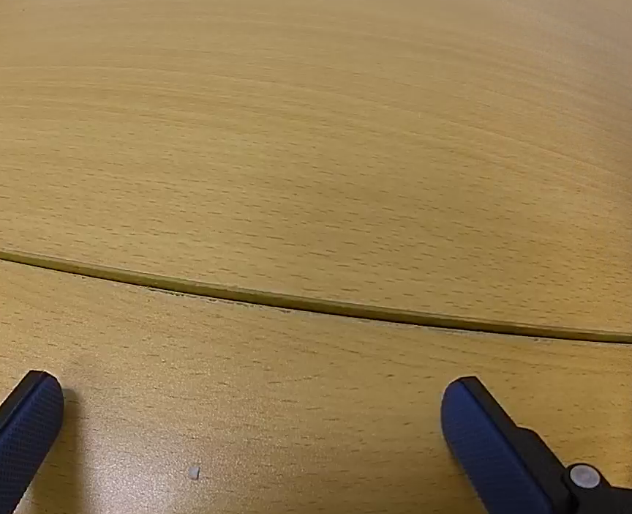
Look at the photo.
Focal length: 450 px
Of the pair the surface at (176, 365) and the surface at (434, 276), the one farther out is the surface at (434, 276).
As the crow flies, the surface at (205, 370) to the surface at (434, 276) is 8 centimetres.
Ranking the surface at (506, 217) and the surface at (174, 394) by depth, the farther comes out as the surface at (506, 217).
